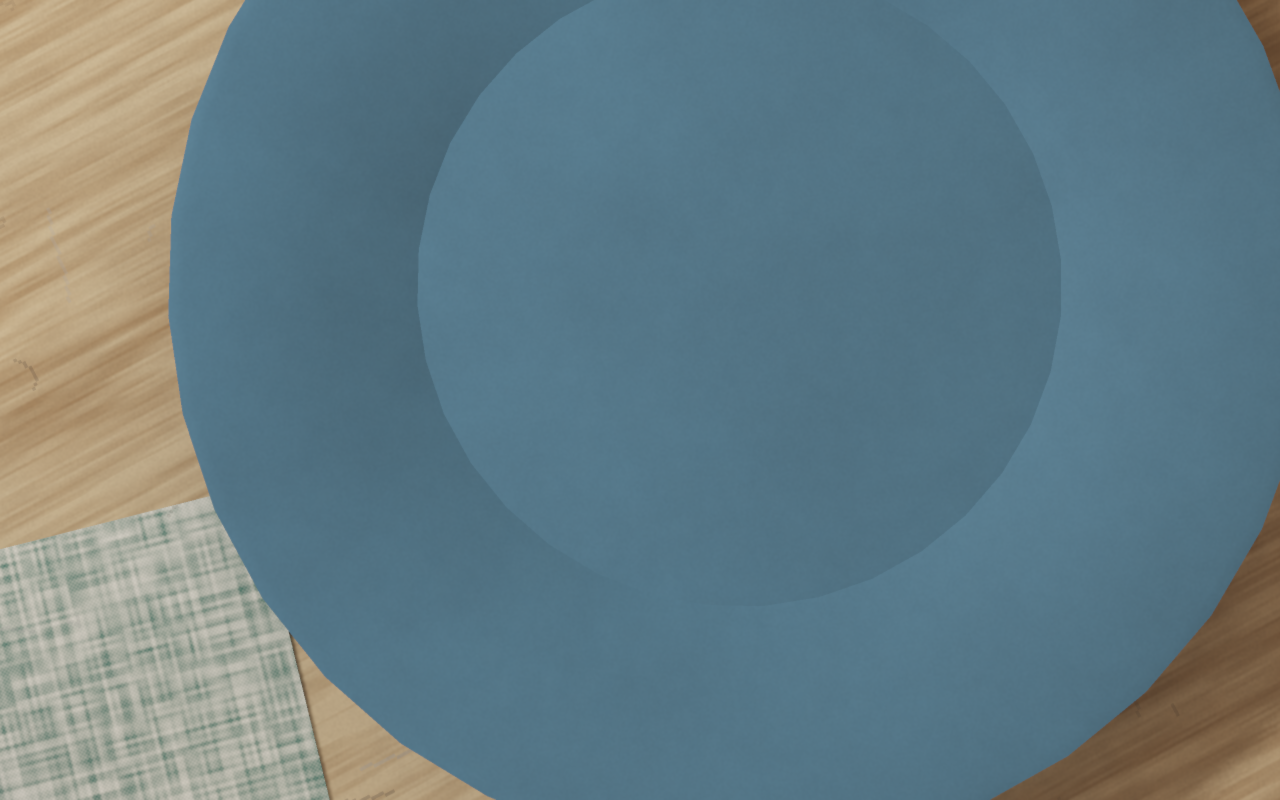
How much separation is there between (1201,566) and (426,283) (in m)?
0.17

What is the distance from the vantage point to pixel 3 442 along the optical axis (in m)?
0.56

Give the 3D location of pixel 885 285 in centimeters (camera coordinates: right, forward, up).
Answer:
(5.2, 56.1, 2.4)

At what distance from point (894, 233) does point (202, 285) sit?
5.76 inches

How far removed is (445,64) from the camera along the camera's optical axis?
0.56 meters

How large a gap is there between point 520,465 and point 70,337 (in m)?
0.10

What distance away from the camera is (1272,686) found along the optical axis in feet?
1.84

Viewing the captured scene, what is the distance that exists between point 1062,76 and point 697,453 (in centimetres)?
11.1

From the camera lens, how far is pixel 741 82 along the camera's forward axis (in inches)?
22.19

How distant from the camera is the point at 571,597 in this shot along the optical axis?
0.55m

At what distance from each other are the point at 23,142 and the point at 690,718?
18.9 cm

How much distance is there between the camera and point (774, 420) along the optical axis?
55.9cm

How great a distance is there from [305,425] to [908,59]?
150 millimetres

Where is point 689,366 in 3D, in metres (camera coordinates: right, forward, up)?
(0.011, 0.560, 0.007)

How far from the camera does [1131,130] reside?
0.56m

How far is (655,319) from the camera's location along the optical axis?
560 millimetres

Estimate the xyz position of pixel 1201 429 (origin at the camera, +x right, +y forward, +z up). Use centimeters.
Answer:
(11.7, 54.9, -0.6)

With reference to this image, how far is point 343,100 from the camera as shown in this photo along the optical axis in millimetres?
556
